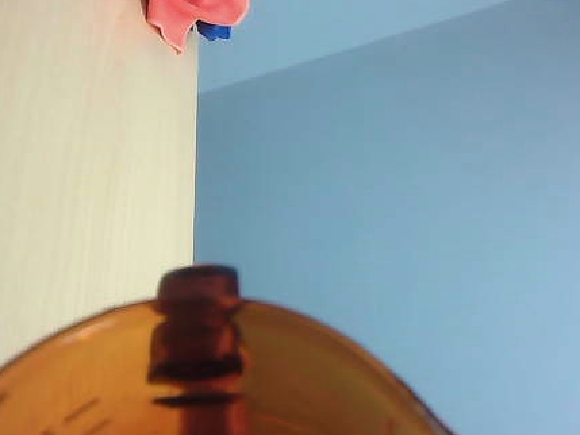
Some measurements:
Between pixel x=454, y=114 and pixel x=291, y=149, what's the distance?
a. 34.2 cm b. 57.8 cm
b
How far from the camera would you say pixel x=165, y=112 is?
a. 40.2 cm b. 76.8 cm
b
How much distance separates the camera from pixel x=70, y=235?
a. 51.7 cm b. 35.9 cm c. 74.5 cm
a
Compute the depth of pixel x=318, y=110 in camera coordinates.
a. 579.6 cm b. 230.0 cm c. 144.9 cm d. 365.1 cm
b
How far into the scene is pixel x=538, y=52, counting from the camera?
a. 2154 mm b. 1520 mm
a
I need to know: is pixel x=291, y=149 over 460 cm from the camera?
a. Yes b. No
b
